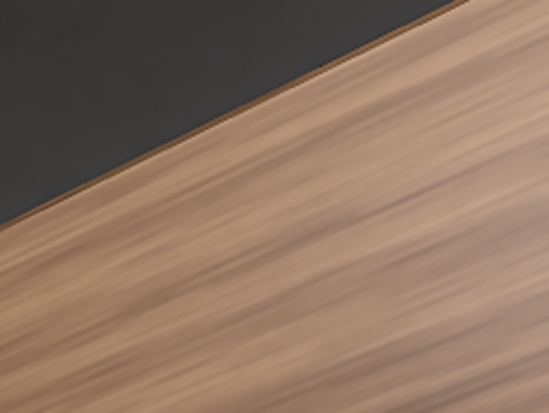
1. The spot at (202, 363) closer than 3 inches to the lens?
no
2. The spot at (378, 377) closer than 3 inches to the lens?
no
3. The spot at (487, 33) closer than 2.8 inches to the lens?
no
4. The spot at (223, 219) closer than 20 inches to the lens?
yes
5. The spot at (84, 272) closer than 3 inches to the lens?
no
